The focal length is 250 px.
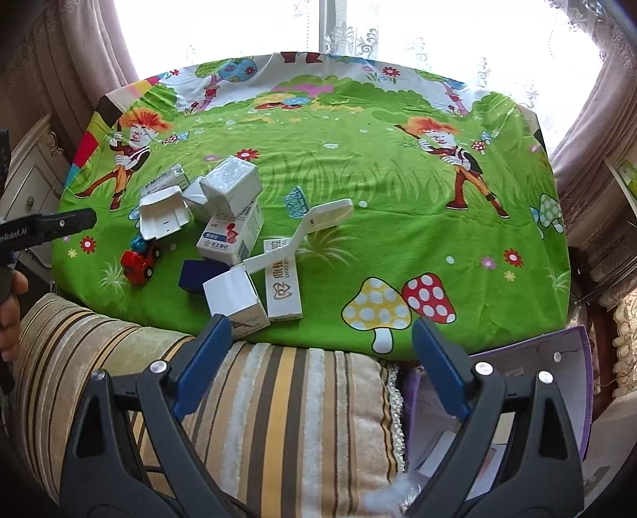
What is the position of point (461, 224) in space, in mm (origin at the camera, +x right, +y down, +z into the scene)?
(178, -30, 276)

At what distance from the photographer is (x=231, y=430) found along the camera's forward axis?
0.351 ft

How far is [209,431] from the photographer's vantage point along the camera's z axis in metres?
0.103

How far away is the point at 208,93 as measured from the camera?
1.508ft

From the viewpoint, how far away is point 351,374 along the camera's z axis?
16.6 centimetres

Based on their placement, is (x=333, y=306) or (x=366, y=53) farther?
(x=366, y=53)

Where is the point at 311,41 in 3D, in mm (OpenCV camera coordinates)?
(-32, -583, 510)

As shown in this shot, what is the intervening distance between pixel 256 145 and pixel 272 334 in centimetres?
28.6

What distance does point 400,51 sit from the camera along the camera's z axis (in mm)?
476

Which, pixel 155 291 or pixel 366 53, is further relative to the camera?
pixel 366 53

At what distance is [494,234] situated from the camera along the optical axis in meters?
0.270

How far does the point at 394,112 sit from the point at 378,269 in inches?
14.16

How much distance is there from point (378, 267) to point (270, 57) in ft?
1.887

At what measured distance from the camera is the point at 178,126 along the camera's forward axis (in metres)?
0.405

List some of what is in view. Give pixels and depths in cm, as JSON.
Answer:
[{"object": "cartoon-print bench", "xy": [358, 167], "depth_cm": 32.2}]

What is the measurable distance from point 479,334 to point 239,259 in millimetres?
252

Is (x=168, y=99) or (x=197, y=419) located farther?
(x=168, y=99)

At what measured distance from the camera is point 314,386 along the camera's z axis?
14.7cm
